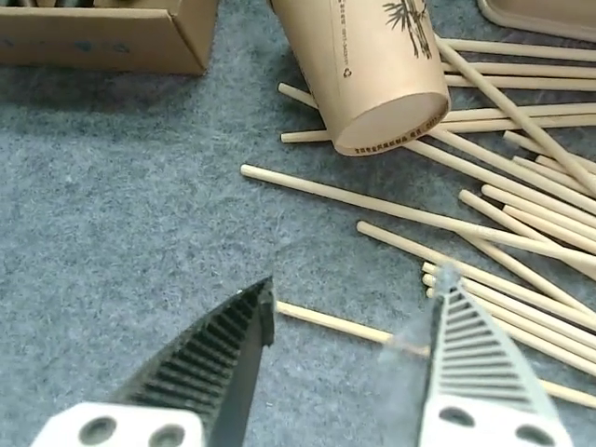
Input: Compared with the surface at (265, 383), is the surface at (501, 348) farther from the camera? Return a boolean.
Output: False
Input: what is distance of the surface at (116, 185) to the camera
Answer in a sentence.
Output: The depth is 23.9 cm.
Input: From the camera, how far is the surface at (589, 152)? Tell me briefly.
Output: Looks like 21.0 cm.
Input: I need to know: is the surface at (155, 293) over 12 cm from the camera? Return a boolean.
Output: True
